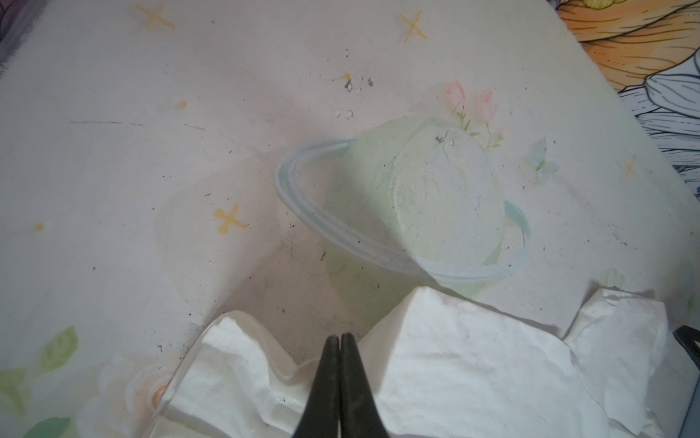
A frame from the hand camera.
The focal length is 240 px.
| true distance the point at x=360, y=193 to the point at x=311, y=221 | 5cm. |
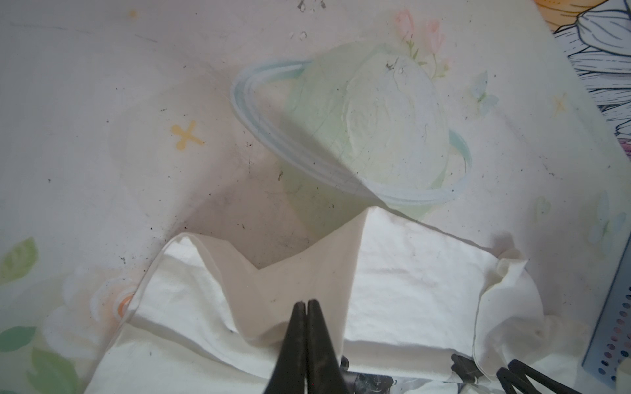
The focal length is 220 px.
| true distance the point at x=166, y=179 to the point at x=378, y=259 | 21cm. |
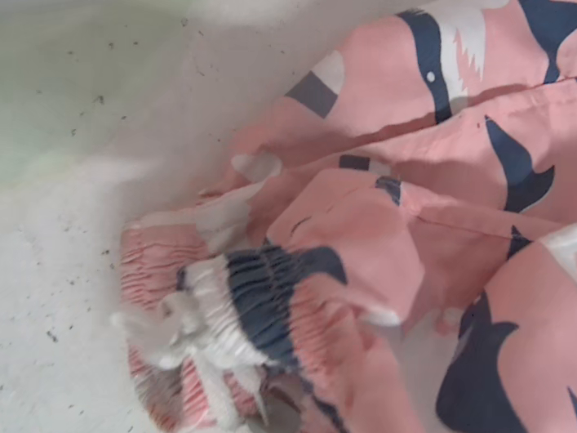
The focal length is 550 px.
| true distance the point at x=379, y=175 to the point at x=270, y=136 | 4cm. |
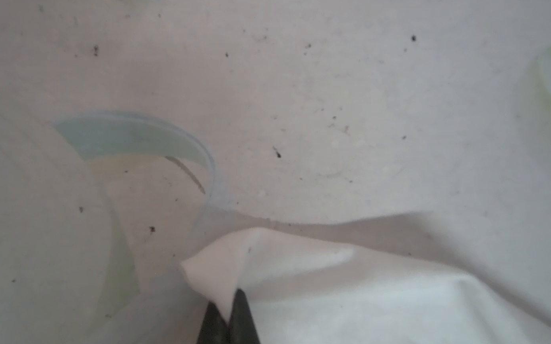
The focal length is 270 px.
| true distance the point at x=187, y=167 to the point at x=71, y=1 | 7cm. |
